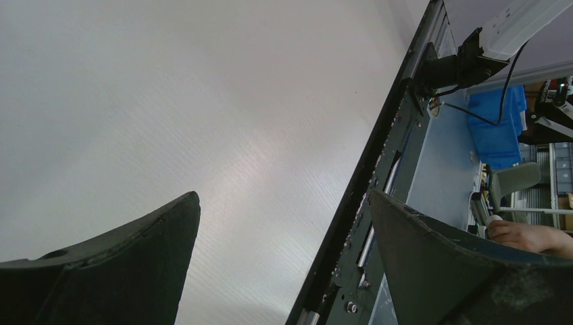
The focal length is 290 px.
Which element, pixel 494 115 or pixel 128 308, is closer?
pixel 128 308

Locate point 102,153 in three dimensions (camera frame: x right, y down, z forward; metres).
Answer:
(-0.129, -0.008, 0.199)

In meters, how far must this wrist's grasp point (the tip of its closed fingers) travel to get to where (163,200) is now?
0.124

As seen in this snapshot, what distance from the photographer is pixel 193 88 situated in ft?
0.826

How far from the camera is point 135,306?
0.282 feet

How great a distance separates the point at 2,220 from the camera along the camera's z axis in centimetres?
16.2

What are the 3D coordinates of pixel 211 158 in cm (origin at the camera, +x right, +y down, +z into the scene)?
(-6.9, -0.6, 26.0)

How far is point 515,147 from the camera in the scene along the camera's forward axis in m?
0.905

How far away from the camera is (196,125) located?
25.1 centimetres

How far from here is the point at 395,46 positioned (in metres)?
0.564

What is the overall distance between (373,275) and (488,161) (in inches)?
31.17

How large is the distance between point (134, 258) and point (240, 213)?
0.636ft

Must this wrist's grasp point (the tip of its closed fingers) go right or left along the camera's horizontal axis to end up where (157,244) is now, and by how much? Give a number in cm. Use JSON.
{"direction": "left", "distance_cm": 4.3}

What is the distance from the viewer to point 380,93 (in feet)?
1.655

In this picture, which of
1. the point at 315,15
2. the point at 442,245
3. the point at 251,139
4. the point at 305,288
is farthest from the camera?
the point at 315,15

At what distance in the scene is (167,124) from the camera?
9.19 inches

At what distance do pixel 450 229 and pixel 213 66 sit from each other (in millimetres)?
238

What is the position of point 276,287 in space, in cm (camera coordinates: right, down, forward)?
(-1.4, 12.8, 30.5)

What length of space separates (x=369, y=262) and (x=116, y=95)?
38.3 cm

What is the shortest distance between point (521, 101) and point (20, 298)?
1282 mm

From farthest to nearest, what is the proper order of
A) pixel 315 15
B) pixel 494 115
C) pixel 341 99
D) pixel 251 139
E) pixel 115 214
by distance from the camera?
1. pixel 494 115
2. pixel 341 99
3. pixel 315 15
4. pixel 251 139
5. pixel 115 214

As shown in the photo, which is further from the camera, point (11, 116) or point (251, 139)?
point (251, 139)

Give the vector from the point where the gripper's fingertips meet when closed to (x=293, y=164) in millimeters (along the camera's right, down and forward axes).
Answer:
(7, -18, 186)

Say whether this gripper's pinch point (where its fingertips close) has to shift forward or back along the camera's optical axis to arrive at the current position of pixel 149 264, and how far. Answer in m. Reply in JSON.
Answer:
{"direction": "back", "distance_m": 0.054}

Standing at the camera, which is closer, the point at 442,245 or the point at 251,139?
the point at 442,245

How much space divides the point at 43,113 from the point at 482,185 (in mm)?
1161

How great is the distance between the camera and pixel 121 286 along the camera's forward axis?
0.079 metres
